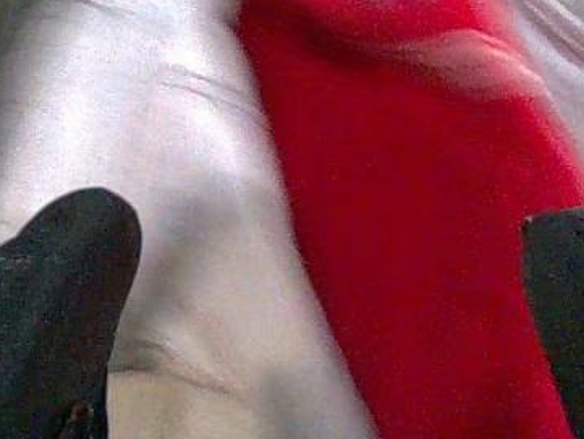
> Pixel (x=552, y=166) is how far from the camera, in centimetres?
~22.3 cm.
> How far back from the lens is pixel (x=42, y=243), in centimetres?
~7.9 cm.
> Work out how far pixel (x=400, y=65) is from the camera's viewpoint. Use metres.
~0.262 m.
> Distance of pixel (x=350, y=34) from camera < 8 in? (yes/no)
No.
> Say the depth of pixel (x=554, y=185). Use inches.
~8.8 in.
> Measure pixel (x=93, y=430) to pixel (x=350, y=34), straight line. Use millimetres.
~221 mm.
